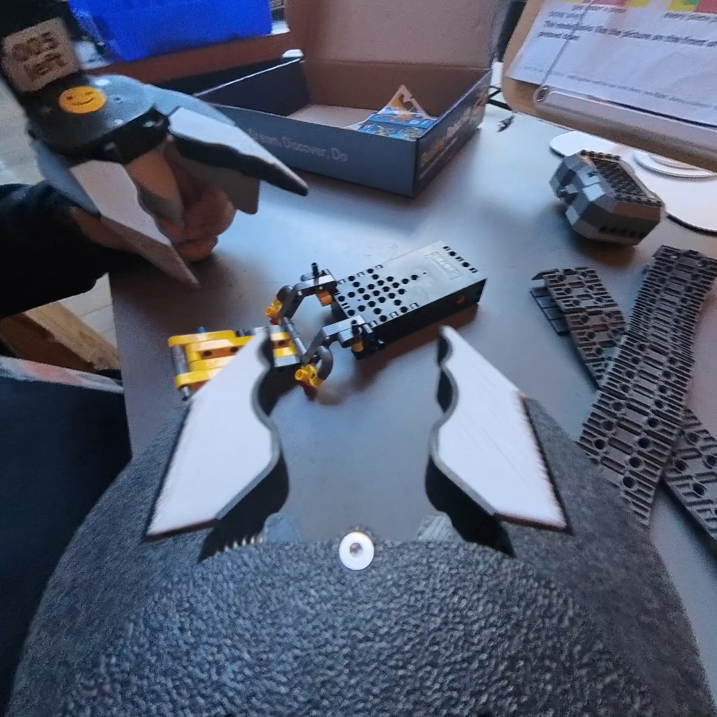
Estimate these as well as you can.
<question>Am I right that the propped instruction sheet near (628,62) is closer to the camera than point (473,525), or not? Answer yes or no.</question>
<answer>No</answer>
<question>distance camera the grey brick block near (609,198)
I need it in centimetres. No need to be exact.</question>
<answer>23 centimetres or so.</answer>
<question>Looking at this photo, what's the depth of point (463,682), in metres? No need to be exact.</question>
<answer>Maybe 0.04 metres.</answer>
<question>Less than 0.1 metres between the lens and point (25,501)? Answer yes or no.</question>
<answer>No</answer>
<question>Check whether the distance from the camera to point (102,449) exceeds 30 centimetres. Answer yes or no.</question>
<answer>No</answer>
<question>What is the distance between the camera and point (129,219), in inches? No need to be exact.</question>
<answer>The depth is 7 inches.</answer>
